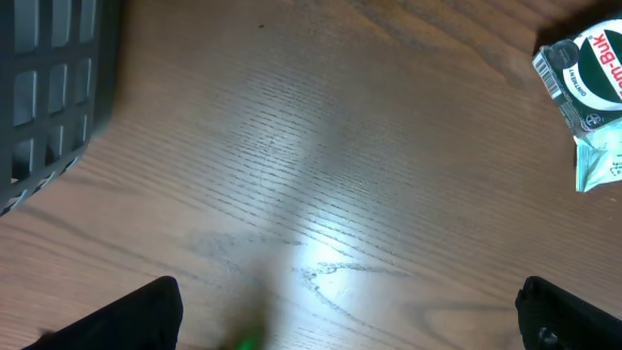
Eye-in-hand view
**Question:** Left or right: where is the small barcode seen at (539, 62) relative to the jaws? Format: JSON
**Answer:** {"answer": "right"}

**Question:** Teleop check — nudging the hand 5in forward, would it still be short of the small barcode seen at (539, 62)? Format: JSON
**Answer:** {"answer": true}

